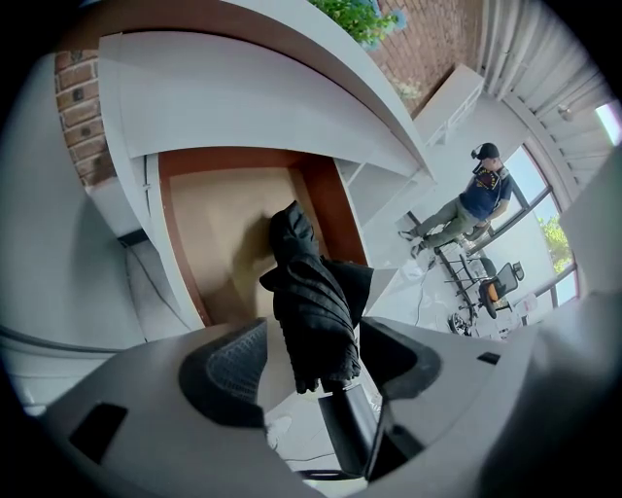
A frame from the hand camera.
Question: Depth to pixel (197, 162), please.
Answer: About 17.9 cm from the camera.

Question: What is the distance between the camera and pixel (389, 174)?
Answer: It's roughly 63.5 cm from the lens.

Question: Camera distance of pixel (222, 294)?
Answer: Estimated at 20.0 cm.

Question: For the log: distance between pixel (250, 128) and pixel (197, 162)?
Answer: Roughly 16.1 cm in a straight line.

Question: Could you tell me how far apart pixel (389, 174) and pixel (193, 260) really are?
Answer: Around 80.6 cm, point to point.

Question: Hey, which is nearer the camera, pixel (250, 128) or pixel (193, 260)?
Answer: Going with pixel (250, 128).

